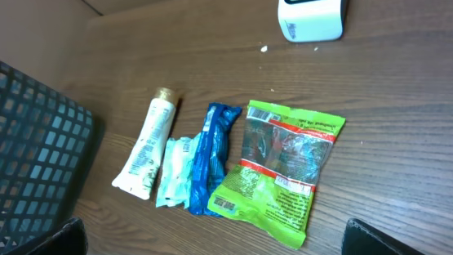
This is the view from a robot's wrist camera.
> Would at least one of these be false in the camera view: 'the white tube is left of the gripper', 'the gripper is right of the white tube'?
no
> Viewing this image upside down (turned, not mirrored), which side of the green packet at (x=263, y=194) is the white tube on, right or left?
right
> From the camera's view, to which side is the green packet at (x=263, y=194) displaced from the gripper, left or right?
right
